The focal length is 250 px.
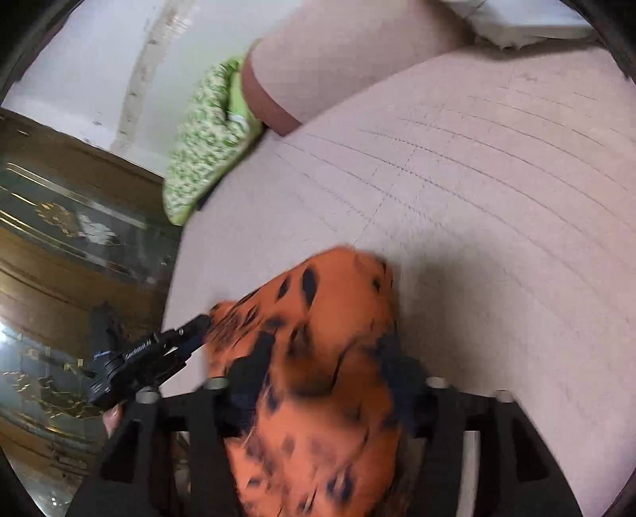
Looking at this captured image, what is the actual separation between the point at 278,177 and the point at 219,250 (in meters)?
0.210

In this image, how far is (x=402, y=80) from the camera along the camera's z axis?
0.283 m

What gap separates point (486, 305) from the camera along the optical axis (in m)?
0.146

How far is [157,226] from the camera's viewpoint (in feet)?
3.413

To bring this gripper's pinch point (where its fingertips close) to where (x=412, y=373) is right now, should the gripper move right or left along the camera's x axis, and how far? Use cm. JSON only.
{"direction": "right", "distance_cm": 3.4}

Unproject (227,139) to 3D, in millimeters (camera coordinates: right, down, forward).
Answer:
(-223, -309, 490)

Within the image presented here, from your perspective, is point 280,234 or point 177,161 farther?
point 177,161

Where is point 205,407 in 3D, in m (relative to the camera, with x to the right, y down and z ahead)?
(-0.038, 0.045, 0.064)

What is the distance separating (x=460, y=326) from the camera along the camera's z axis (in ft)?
0.509

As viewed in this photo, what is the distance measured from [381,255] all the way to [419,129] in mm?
162

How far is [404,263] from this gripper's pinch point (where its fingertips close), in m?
0.112

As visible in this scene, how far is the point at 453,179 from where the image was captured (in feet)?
0.629

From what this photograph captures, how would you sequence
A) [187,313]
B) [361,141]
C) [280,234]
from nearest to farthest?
[361,141] < [280,234] < [187,313]

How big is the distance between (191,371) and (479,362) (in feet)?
1.704

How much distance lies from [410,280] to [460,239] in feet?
0.180

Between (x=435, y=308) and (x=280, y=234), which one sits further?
(x=280, y=234)

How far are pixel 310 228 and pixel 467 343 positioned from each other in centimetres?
22.8

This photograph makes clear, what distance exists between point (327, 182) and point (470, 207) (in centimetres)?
19.9

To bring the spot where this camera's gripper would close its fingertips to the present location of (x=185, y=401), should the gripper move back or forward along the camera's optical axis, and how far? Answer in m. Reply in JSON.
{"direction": "back", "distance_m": 0.063}

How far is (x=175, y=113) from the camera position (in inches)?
28.83

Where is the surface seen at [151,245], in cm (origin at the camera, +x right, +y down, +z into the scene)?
(-85.9, -12.3, 101.5)

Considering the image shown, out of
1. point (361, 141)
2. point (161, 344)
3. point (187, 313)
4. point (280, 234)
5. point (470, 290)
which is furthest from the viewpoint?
point (187, 313)

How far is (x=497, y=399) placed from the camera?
64 mm

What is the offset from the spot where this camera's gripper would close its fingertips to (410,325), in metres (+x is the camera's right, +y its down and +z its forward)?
(0.070, 0.008, 0.054)

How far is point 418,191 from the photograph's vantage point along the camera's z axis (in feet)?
0.709

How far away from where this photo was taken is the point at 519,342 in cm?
12.0
